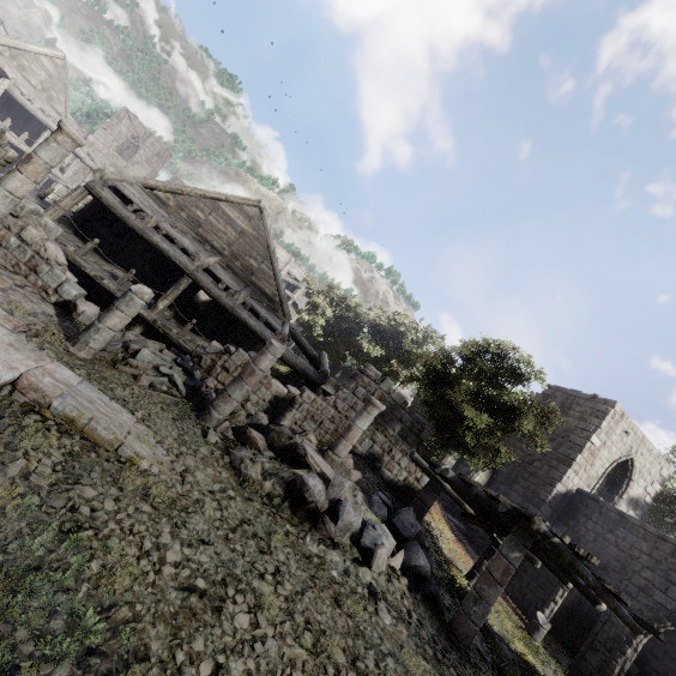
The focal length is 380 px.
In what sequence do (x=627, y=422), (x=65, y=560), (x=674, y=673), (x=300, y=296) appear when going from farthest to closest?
(x=300, y=296), (x=627, y=422), (x=674, y=673), (x=65, y=560)

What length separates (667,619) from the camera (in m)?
13.6

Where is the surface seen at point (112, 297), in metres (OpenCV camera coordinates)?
(-9.04, -1.64, 15.49)

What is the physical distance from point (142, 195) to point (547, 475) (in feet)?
73.8

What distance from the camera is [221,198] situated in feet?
54.0

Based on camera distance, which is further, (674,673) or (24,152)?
(24,152)

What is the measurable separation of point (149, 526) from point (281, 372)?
1822 centimetres

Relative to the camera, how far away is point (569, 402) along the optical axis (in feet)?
69.4

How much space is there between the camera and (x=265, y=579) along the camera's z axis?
6423 mm

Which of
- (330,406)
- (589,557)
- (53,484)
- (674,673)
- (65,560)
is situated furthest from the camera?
(674,673)

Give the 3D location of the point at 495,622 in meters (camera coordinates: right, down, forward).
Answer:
(5.16, 9.26, 12.83)

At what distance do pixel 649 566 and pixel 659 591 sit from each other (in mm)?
868

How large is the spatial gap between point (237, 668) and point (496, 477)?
1970 centimetres

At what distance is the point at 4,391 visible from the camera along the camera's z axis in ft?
20.7

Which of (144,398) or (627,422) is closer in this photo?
(144,398)

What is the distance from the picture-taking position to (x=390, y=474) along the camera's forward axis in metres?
14.8

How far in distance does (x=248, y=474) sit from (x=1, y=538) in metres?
4.82

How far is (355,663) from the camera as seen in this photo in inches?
236

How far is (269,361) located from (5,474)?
19.4 ft

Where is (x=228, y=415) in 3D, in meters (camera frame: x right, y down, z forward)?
(-2.94, 2.05, 10.47)

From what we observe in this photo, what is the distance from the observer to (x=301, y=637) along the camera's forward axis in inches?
233

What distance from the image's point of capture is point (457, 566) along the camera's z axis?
570 inches

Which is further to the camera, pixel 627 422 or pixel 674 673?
pixel 627 422
